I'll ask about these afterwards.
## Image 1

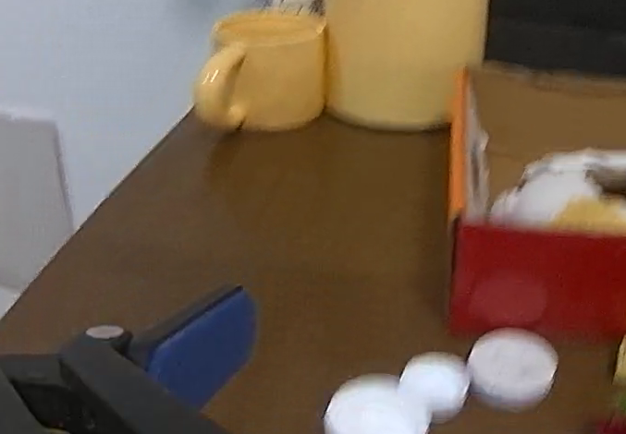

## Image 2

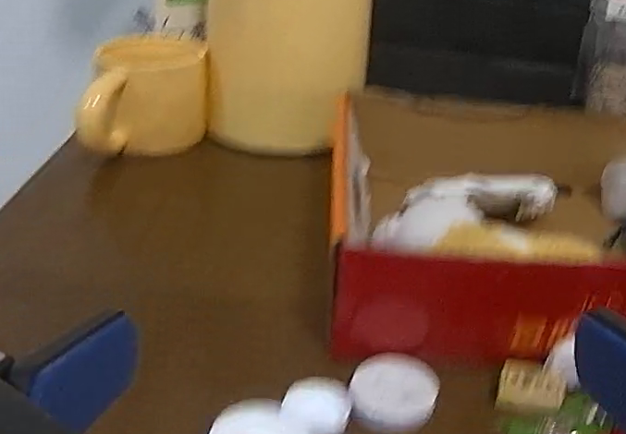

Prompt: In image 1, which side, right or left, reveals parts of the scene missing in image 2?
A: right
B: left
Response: B

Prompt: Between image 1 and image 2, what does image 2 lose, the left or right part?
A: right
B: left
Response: B

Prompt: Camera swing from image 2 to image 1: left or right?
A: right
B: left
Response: B

